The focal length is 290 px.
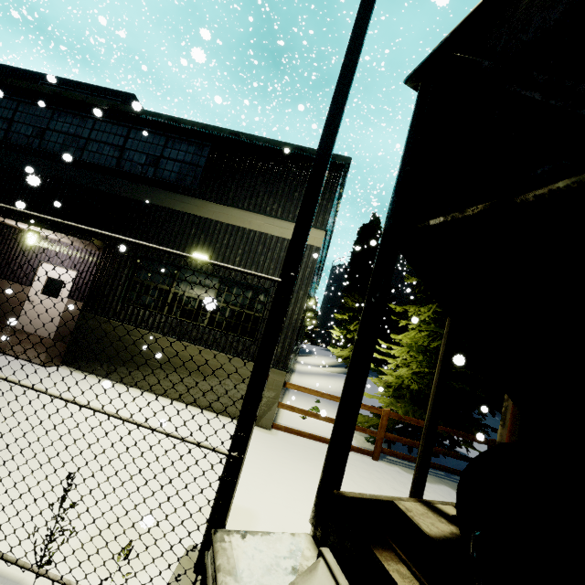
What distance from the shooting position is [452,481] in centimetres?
769

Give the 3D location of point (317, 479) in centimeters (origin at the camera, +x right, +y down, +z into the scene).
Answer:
(49, 363, 568)

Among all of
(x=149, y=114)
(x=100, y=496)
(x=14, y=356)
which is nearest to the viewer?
(x=100, y=496)

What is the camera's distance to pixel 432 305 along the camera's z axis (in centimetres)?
959

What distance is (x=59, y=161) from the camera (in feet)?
29.1

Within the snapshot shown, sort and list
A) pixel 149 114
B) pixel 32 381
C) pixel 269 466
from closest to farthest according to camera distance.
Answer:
pixel 269 466 < pixel 32 381 < pixel 149 114

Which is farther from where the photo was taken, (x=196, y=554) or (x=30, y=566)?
(x=196, y=554)

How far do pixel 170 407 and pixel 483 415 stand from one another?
8.40 metres

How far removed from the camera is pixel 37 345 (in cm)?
905

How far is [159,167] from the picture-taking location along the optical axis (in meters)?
8.83

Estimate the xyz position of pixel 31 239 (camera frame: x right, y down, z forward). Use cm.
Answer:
(-825, -166, 924)

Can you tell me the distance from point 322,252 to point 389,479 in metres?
6.82

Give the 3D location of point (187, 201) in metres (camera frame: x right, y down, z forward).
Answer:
(-3.03, -2.64, 8.48)

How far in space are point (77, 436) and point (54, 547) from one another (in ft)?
7.69

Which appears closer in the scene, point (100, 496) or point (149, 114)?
point (100, 496)

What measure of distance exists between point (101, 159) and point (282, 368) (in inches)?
329

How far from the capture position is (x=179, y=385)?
25.5 feet

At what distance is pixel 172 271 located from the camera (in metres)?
8.36

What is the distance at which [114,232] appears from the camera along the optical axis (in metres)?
8.45

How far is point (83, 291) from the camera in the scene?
407 inches

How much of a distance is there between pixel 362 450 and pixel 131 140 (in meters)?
11.2

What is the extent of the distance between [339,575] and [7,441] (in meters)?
5.39

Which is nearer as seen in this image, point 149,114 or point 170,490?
point 170,490
